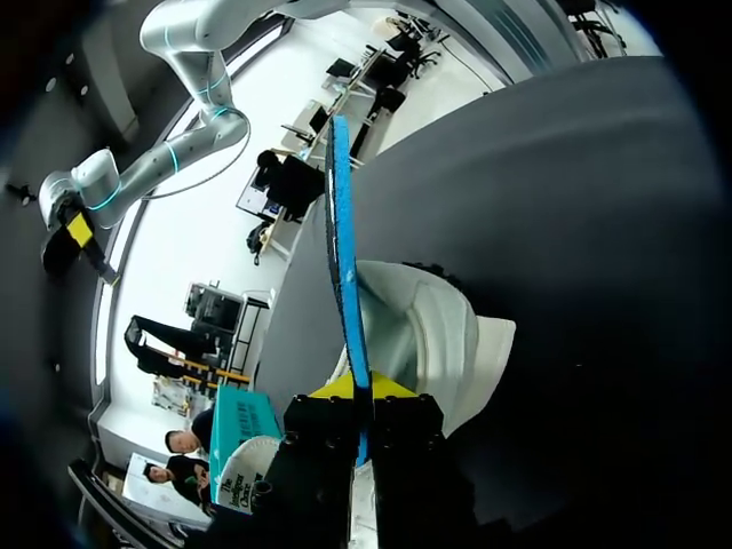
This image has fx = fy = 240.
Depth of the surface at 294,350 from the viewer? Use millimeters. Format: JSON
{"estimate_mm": 496}
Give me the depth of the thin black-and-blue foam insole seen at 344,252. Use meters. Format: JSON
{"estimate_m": 0.087}
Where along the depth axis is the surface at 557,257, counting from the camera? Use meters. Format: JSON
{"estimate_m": 0.133}
